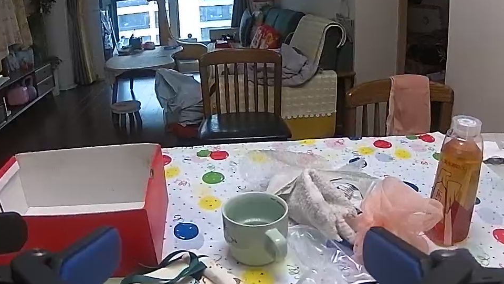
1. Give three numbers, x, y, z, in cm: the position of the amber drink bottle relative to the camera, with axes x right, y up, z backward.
28.3, -5.7, -46.4
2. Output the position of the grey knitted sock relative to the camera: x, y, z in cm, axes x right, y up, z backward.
9.7, -8.0, -52.2
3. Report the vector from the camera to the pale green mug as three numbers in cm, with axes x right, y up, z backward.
1.3, -10.4, -46.0
